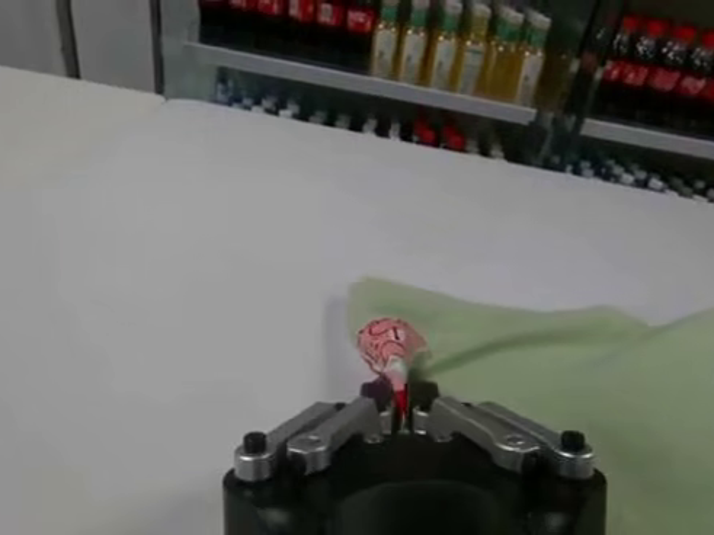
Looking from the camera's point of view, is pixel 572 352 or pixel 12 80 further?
pixel 12 80

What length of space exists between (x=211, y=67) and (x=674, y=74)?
124.2cm

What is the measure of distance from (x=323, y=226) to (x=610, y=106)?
44.80 inches

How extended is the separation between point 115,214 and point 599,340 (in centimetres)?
34.9

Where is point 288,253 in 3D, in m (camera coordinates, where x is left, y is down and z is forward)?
(0.048, -0.010, 0.341)

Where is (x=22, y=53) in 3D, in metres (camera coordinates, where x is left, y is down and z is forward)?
(1.292, -0.827, 1.880)

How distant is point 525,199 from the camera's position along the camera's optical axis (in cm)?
48.0

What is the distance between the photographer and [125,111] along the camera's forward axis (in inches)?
19.68

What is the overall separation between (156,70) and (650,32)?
3.908 ft

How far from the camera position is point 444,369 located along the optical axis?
27.8 centimetres

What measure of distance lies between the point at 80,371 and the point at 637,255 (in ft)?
1.433

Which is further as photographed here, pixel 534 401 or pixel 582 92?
pixel 582 92

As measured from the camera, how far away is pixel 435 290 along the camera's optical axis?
33.6cm

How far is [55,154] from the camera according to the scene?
40.2cm

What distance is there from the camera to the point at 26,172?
37.1cm

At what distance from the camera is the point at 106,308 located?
0.879 feet

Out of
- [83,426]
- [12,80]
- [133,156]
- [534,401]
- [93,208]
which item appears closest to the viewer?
[83,426]

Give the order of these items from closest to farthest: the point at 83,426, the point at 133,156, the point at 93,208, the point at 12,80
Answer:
1. the point at 83,426
2. the point at 93,208
3. the point at 133,156
4. the point at 12,80

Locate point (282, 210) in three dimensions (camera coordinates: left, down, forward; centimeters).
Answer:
(6.0, -4.6, 38.9)

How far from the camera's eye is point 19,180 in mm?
360

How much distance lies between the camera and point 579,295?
1.181 feet

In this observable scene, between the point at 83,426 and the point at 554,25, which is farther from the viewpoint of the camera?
the point at 554,25

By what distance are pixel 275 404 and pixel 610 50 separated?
3.935 feet
